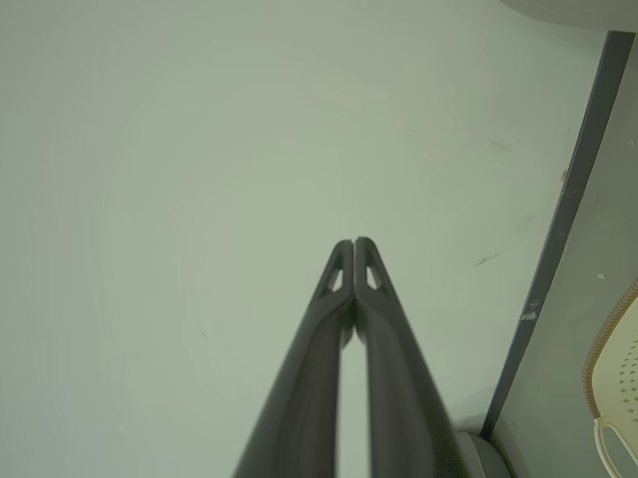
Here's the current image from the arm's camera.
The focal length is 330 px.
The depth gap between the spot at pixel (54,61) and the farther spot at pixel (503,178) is 0.133 metres.
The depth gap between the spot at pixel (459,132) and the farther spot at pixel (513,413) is 0.452 metres.
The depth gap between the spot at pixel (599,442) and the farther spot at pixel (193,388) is 0.489 metres.
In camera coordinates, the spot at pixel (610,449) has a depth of 0.573 metres.
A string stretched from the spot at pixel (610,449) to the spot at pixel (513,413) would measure 0.416 metres.
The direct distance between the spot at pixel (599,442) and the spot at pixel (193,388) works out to 0.863 metres.
